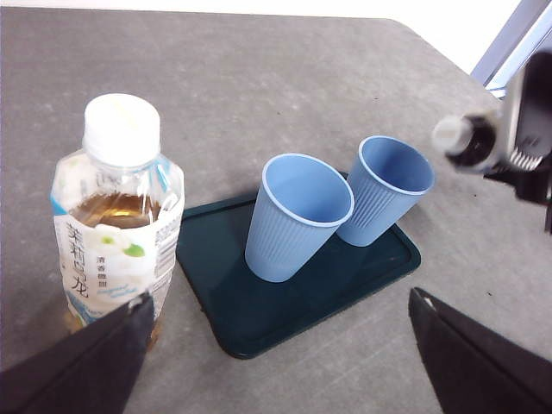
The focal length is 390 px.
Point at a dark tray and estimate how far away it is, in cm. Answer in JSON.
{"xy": [254, 314], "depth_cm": 35.9}
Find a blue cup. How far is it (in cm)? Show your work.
Position in the image: (305, 200)
Opposite edges: (287, 279), (315, 158)
Span in pixels = sqrt((315 - 287)**2 + (279 - 158)**2) = 124 px
Real span ~ 12.1 cm
Depth = focal length * real span / span in pixels = 390 * 12.1 / 124 = 38.1 cm
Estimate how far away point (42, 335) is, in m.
0.297
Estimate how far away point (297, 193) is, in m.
0.379
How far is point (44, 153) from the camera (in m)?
0.412
